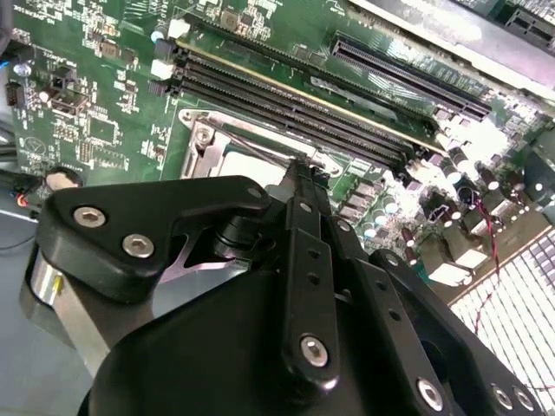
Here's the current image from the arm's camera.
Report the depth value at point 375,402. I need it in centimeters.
6.6 cm.
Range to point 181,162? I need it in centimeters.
21.6 cm.
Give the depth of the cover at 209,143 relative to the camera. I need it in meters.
0.202 m.
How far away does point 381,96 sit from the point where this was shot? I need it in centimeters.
18.3 cm.
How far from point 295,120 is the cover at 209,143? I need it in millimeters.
52 mm.
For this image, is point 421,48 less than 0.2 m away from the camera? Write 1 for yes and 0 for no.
1
